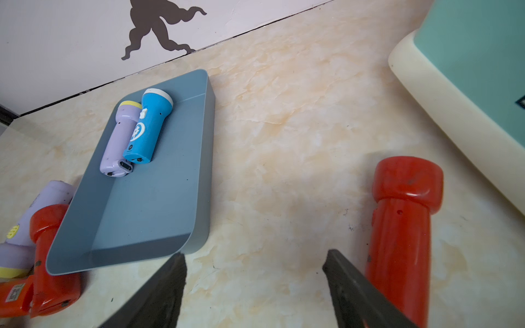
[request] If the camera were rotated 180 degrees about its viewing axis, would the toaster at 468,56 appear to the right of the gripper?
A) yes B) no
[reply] B)
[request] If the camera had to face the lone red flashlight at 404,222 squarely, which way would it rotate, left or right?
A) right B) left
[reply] A)
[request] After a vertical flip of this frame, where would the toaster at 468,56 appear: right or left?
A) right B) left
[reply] A)
